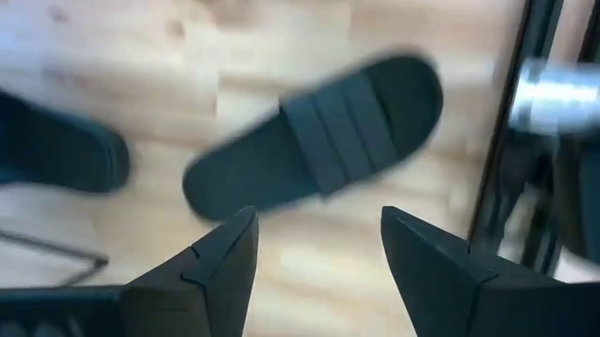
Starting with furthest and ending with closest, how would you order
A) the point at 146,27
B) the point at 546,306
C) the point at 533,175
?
the point at 146,27, the point at 533,175, the point at 546,306

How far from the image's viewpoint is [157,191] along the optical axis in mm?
355

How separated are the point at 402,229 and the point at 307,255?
26.3cm

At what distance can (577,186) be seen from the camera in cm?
15.7

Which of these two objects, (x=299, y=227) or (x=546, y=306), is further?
(x=299, y=227)

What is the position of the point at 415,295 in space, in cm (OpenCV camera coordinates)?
(3.2, 3.5, 8.5)

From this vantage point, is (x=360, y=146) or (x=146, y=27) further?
(x=146, y=27)

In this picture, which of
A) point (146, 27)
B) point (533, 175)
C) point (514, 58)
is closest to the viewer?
point (533, 175)

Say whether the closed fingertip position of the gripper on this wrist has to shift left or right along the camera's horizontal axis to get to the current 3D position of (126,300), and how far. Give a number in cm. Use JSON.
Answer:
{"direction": "left", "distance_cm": 3.1}

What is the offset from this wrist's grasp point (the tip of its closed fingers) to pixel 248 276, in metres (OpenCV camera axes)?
(-0.026, 0.014, -0.018)

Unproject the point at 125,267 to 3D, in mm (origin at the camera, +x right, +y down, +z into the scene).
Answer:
(-216, 123, 378)

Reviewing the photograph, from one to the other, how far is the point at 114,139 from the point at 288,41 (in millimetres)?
211

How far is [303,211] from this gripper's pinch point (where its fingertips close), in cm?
22.6

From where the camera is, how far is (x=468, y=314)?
63 mm

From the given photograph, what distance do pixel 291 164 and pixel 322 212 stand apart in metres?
0.068

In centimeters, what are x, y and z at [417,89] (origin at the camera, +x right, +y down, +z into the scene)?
(10.8, -7.2, 27.9)

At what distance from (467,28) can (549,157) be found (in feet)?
0.541

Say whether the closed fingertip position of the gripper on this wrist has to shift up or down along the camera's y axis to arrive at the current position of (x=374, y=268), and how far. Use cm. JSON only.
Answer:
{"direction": "down", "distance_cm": 9.0}

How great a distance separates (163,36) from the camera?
12.83 inches

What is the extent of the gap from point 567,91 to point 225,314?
1.094 ft

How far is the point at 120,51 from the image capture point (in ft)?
1.100

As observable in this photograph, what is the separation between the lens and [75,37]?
0.340m

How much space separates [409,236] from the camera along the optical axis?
0.087 m

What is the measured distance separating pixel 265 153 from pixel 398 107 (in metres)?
0.132

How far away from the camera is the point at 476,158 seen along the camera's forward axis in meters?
0.299

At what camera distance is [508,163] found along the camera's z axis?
0.249 metres

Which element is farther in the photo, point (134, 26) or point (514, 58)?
point (134, 26)
